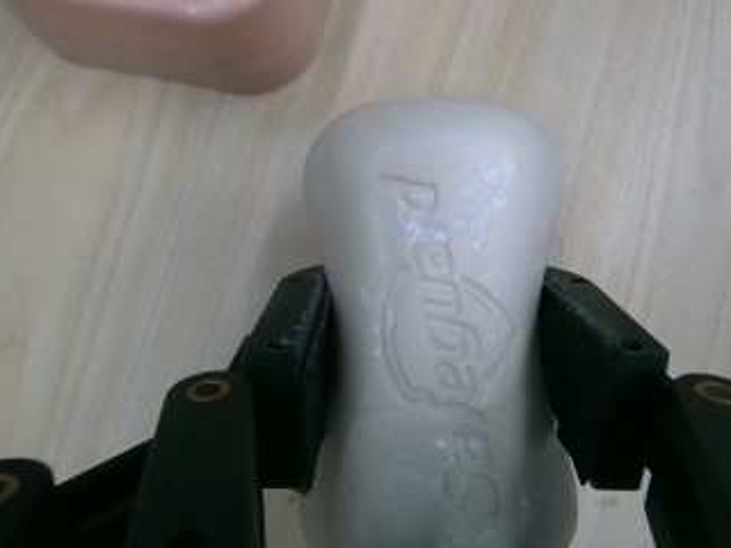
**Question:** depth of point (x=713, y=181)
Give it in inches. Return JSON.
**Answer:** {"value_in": 5.1}

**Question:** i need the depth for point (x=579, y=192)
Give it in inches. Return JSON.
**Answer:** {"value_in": 5.2}

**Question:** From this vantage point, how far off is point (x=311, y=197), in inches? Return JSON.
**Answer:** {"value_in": 3.4}

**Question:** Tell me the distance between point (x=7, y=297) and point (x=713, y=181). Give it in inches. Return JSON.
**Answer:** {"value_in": 7.8}

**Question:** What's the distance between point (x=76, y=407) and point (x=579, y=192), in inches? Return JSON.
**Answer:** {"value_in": 5.8}

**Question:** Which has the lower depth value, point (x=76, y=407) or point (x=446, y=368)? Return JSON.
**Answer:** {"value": "point (x=446, y=368)"}

